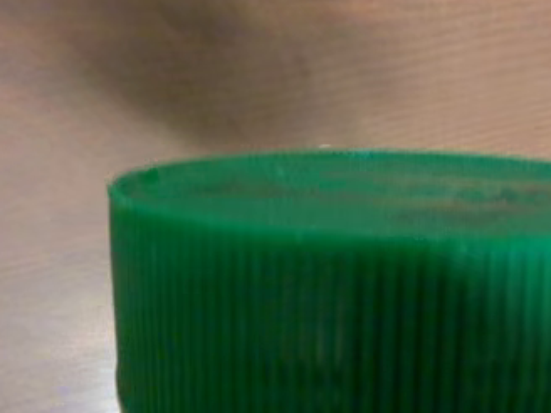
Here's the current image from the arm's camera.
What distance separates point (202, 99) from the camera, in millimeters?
226 mm.
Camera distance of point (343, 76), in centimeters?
23.1 cm.
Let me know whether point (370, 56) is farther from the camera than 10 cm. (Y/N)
Y.
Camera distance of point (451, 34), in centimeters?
23.5 cm.
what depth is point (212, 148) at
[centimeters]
22.8 cm.
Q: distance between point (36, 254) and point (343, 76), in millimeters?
139 mm.
